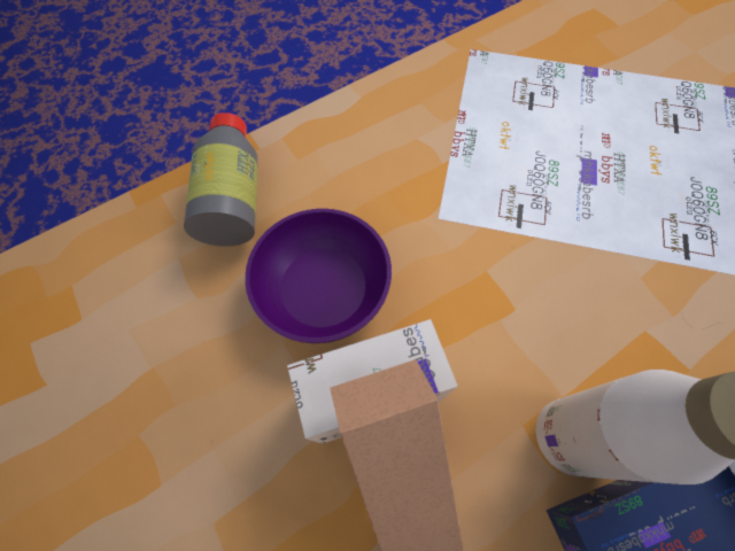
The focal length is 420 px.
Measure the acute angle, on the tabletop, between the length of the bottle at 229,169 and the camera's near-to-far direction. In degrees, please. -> approximately 2 degrees
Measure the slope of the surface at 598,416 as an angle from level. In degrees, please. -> approximately 90 degrees
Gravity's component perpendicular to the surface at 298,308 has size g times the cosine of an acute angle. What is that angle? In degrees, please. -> approximately 0 degrees
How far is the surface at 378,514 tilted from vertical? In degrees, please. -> approximately 38 degrees
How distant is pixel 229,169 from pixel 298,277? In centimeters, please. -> approximately 9.6 centimetres
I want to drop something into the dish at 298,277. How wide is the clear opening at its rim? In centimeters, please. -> approximately 9.8 centimetres
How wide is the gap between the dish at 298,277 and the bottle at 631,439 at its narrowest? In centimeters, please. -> approximately 12.7 centimetres
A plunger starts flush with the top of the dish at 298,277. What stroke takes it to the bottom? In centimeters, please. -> approximately 2.9 centimetres
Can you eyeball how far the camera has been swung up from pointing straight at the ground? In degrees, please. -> approximately 24 degrees
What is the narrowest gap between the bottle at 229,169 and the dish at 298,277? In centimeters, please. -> approximately 1.4 centimetres
